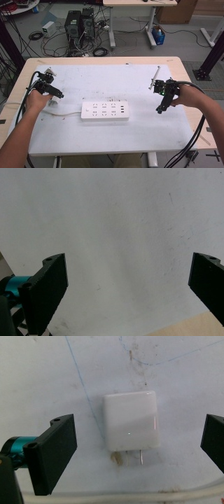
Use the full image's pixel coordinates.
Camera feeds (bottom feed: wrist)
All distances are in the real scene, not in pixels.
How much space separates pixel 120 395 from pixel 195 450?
9.1 cm

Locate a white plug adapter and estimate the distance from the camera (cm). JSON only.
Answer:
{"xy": [132, 420], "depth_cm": 12.6}

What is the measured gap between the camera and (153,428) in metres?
0.124

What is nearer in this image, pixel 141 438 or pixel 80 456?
pixel 141 438

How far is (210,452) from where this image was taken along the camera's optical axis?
0.298 ft

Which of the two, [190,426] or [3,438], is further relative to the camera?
[3,438]

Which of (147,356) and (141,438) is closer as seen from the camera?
(141,438)

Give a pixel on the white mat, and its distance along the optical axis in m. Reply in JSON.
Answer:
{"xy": [193, 378], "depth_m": 0.143}

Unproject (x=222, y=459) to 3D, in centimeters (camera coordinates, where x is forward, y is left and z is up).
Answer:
(8.0, -6.2, -2.2)

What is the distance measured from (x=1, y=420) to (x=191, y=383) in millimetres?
200

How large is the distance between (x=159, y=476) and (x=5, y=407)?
6.95 inches

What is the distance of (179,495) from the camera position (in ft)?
0.462

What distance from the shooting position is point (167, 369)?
147 mm

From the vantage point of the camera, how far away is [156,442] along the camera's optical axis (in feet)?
0.404

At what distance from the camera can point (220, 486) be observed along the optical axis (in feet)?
0.444

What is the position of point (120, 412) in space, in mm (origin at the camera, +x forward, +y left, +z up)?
(128, -8, 6)

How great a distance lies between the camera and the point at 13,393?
0.557 feet

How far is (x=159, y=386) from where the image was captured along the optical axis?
148 mm

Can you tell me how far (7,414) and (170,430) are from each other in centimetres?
17.1
